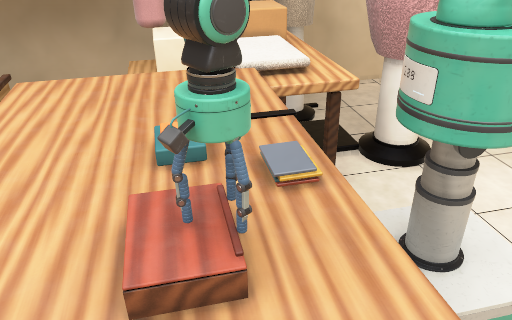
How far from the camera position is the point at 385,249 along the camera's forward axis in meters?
0.659

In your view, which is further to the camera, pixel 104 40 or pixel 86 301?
pixel 104 40

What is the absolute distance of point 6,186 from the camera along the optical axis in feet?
2.769

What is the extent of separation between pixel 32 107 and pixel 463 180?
1.252 m

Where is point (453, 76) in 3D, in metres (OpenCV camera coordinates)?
(0.442, -0.187, 0.931)

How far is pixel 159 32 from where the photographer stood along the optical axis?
2.316 metres

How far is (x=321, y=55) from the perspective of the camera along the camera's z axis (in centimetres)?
185.7

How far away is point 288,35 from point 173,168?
5.928 feet

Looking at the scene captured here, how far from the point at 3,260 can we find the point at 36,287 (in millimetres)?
98

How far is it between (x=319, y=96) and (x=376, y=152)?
45.58 inches

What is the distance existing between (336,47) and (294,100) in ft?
3.221

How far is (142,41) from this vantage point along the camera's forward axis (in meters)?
3.318

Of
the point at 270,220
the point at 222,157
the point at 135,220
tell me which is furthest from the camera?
the point at 222,157

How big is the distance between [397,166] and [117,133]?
1840 millimetres

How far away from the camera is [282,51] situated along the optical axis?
5.574 ft

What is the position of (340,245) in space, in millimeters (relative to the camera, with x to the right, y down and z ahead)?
(136, 138, 669)

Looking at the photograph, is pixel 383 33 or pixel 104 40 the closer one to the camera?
pixel 383 33

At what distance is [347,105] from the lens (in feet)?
10.988

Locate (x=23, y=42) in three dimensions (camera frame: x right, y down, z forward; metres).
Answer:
(-1.750, -0.884, 3.129)

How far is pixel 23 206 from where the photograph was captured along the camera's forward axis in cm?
78.0

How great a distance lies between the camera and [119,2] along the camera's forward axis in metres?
3.151

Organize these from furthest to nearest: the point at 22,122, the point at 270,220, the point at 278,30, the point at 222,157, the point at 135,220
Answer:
the point at 278,30 > the point at 22,122 > the point at 222,157 > the point at 270,220 > the point at 135,220

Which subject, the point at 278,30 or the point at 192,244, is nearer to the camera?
the point at 192,244
